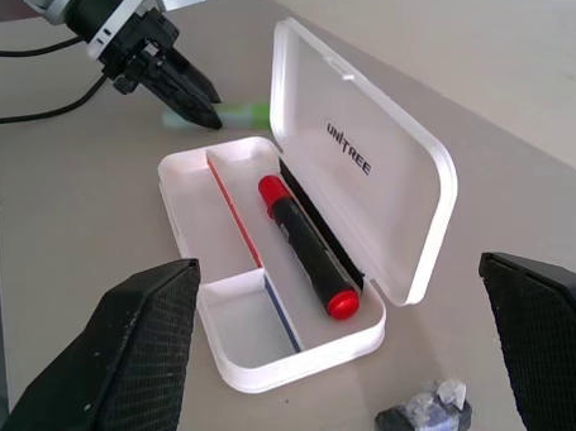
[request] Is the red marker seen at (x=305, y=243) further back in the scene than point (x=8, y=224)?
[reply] no
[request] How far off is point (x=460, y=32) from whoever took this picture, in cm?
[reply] 58.7cm, roughly.
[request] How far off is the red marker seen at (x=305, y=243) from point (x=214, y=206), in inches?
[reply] Just about 3.4in.
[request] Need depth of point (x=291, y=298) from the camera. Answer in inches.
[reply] The depth is 10.7in.
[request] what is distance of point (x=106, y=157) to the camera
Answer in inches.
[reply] Close to 15.5in.
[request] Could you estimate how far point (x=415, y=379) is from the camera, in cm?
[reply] About 23.0cm.
